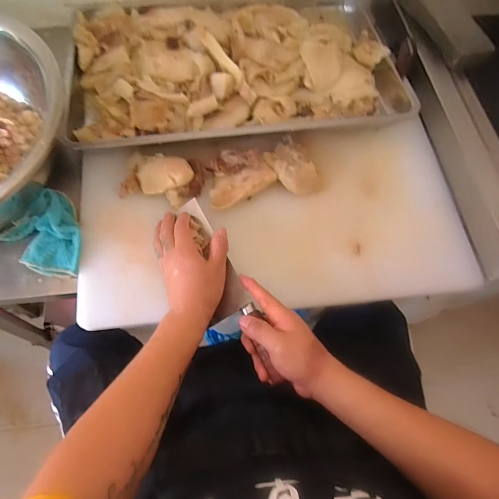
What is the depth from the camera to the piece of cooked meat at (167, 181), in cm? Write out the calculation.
Opposite edges: (128, 172), (201, 188)
Real size parallel to the image plane ≈ 11.9 cm
Size in the image = sqrt((201 - 128)^2 + (188 - 172)^2) = 75 px
Focal length ≈ 350 px
Distance = focal length * real size / size in the image = 350 * 11.9 / 75 = 55.5 cm
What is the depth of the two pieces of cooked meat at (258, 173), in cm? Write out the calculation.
Opposite edges: (209, 193), (319, 174)
Real size parallel to the image plane ≈ 18.3 cm
Size in the image = sqrt((319 - 209)^2 + (193 - 174)^2) = 112 px
Distance = focal length * real size / size in the image = 350 * 18.3 / 112 = 57.2 cm
